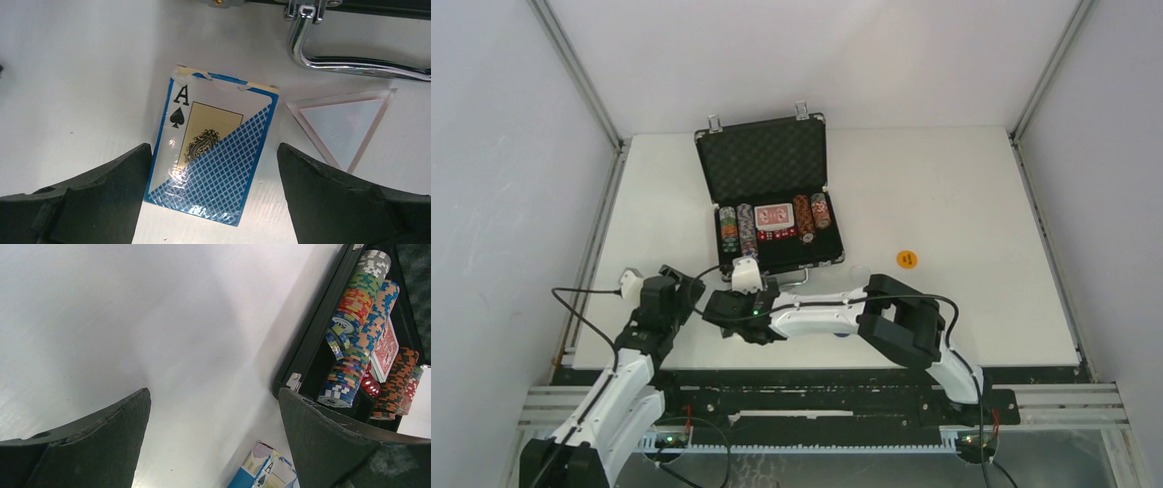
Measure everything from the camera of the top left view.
Give the horizontal offset in the image from the fingertips to the silver handle @ <351, 63>.
3.4 inches right
Question for the scene: gripper goes 0.8 inches ahead in its facing direction — is the silver handle @ <351, 63> still beyond it?
yes
The distance from the gripper fingertips to the blue deck @ <218, 177> is what?
0.9 inches
